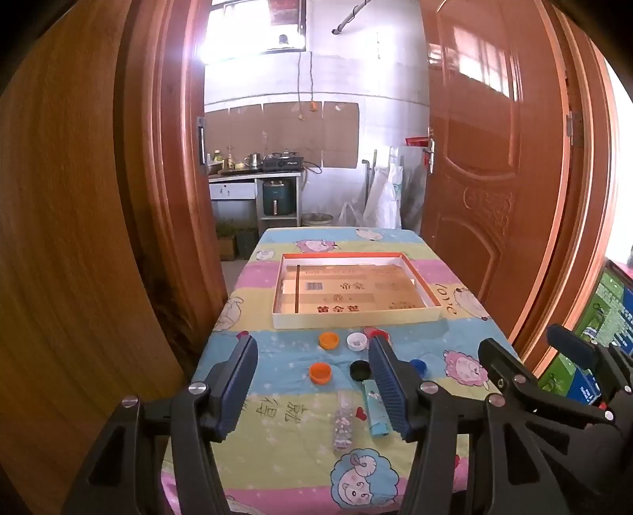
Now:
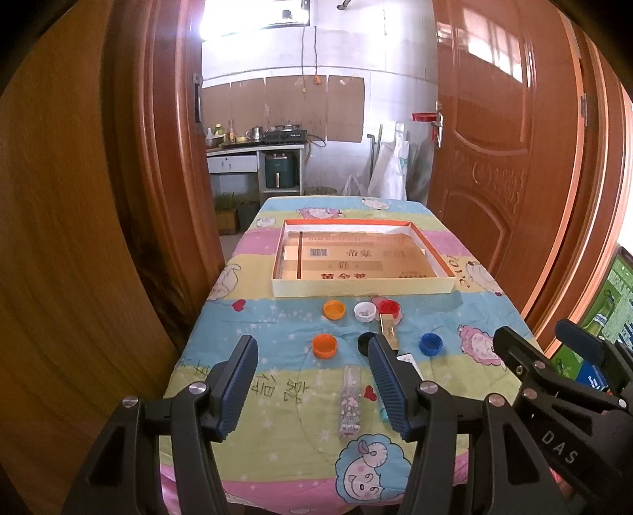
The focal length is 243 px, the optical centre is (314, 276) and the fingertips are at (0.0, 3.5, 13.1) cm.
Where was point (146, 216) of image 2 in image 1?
[157, 252]
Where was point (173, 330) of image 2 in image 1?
[182, 356]
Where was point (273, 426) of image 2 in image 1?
[277, 442]
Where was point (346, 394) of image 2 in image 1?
[339, 415]
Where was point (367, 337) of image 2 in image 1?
[359, 363]
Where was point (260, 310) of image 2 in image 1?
[262, 341]
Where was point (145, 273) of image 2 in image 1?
[157, 307]
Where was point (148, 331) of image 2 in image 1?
[162, 357]
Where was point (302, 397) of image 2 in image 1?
[301, 417]
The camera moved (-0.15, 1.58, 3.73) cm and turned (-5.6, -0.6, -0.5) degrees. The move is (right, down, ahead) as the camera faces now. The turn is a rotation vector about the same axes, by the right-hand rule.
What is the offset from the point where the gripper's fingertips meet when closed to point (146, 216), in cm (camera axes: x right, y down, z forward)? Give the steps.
Same point in image 1: (157, 252)
Lens distortion: too large to triangulate
Depth by eye ~ 24.7 cm
Right of the camera ~ -21.1 cm
Down from the camera ~ -7.6 cm
From the fingertips = (right, down, depth) - fingertips = (-21.1, -7.6, 24.7) - (0.0, 3.5, 13.1) = (-21.1, -11.1, 11.6) cm
Between the fingers? no
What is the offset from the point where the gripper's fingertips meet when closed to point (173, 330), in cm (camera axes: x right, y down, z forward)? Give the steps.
Same point in image 1: (182, 356)
Lens distortion: noticeable, but triangulation still works here
With the camera's turn undone = (182, 356) rotated by (5.6, 0.6, 0.5) degrees = (188, 329)
Shift in x = 188 - 173 = 15 px
Pixels from centre = 188 - 314 = -126 px
Depth = (focal length * move right - pixels from centre * move ahead) / shift = (243 * (-0.15) - (-126) * 3.73) / 15 = (-36.45 - (-469.98)) / 15 = 433.53 / 15 = 28.9 cm
Right of the camera ~ -19.5 cm
Down from the camera ~ 7.4 cm
From the fingertips = (right, down, depth) - fingertips = (-19.5, 7.4, 28.9) - (0.0, 3.5, 13.1) = (-19.5, 3.9, 15.8) cm
Between the fingers? no
